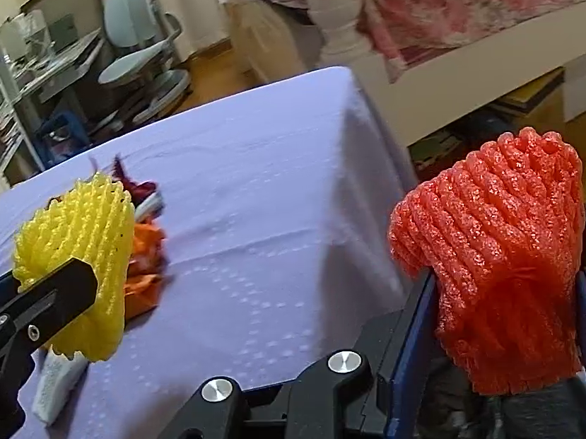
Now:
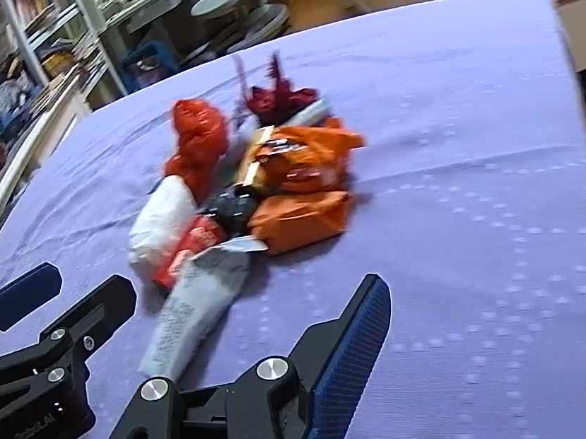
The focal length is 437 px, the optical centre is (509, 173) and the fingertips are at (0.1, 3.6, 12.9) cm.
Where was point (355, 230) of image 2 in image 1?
[162, 305]
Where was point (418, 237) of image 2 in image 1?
[197, 311]
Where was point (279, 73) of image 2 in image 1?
[123, 171]
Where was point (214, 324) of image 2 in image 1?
[77, 380]
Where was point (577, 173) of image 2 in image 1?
[309, 253]
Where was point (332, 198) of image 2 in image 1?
[146, 280]
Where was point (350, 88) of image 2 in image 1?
[183, 178]
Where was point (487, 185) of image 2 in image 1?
[246, 266]
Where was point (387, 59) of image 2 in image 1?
[215, 149]
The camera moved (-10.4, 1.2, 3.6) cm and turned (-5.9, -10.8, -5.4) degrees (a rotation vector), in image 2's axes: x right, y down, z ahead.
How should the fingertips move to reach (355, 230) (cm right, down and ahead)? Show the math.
Match in image 1: (162, 305)
Lens distortion: too large to triangulate
Estimated depth ≈ 20.5 cm
Right of the camera ≈ -7.6 cm
Down from the camera ≈ 2.8 cm
From the fingertips = (right, down, depth) - fingertips = (-7.6, 2.8, 20.5) - (0.1, 3.6, 12.9) = (-7.7, -0.8, 7.6) cm
Between the fingers? no
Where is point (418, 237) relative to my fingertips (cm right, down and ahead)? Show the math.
Match in image 1: (197, 311)
Lens distortion: too large to triangulate
Estimated depth ≈ 19.6 cm
Right of the camera = (x - centre x) × depth / focal length = (418 - 509) × 19.6 / 437 = -4.1 cm
Down from the camera = (y - centre y) × depth / focal length = (237 - 173) × 19.6 / 437 = 2.9 cm
From the fingertips = (right, down, depth) - fingertips = (-4.1, 2.9, 19.6) - (0.1, 3.6, 12.9) = (-4.2, -0.7, 6.7) cm
Between the fingers? no
